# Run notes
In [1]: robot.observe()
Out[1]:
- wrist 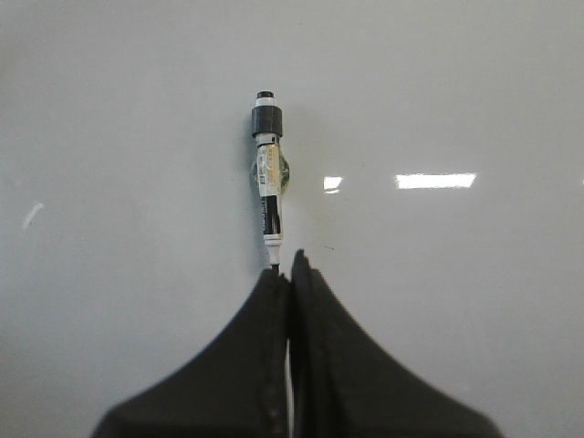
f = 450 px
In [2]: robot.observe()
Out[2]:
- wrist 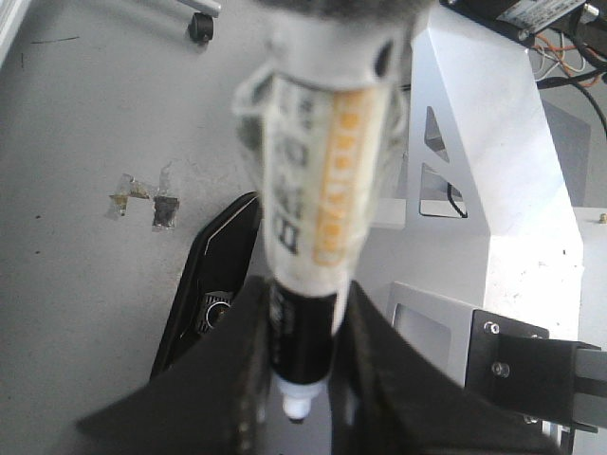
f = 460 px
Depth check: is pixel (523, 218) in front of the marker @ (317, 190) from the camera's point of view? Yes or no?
No.
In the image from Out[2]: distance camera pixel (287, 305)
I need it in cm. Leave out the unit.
9.8
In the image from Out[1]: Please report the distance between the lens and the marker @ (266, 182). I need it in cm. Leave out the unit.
31.6
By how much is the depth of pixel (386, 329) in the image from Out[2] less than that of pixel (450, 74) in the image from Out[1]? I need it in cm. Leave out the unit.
26.5
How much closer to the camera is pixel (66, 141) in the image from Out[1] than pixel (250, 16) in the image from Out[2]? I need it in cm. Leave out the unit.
79.7
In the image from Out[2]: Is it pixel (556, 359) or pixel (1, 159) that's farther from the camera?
pixel (1, 159)
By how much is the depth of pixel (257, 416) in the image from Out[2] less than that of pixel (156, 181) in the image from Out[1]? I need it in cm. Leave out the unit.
26.5
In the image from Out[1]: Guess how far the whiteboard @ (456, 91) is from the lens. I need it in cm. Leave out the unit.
35.8
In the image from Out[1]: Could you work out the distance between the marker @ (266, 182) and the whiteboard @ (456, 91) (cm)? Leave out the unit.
17.1
